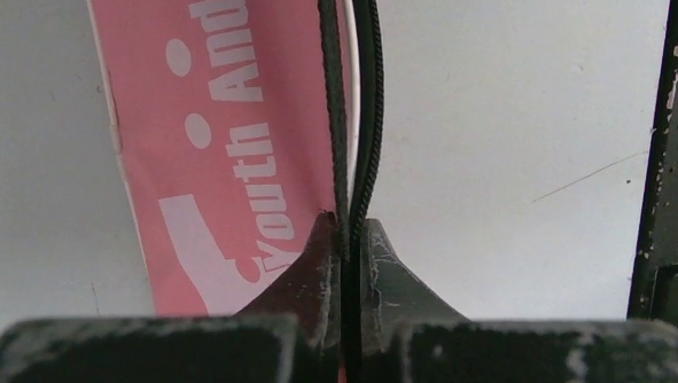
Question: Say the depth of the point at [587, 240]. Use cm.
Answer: About 28.8 cm.

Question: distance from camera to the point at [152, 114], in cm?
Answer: About 21.4 cm.

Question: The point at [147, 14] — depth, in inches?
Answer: About 7.6 in.

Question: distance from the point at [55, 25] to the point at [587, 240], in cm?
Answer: About 29.8 cm.

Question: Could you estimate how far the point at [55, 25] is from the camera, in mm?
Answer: About 212 mm.

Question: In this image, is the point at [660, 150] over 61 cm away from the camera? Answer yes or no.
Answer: No.

